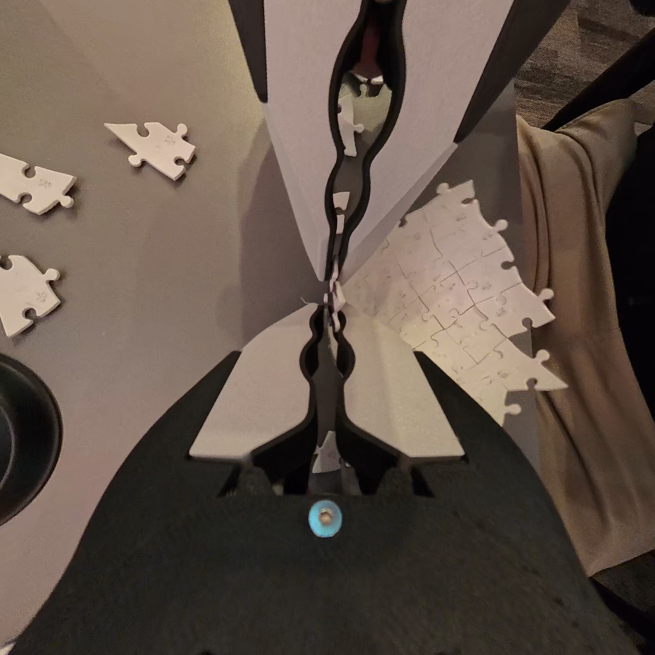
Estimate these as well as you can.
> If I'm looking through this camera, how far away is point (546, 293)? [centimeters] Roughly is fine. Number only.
15
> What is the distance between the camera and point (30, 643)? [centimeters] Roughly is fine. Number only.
4
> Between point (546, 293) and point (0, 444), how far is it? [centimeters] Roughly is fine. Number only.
28
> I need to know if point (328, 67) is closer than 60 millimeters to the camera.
no
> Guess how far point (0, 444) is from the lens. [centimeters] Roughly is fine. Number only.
12
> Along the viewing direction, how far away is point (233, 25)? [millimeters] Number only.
167
